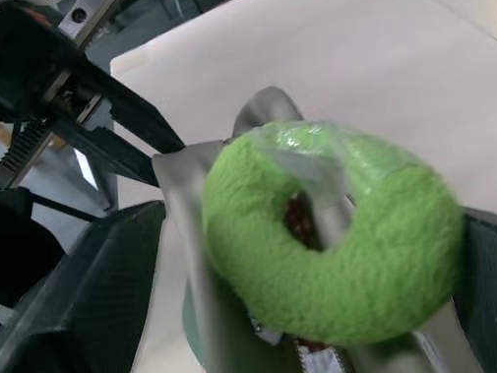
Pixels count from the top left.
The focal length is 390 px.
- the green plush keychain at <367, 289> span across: 2.4 inches.
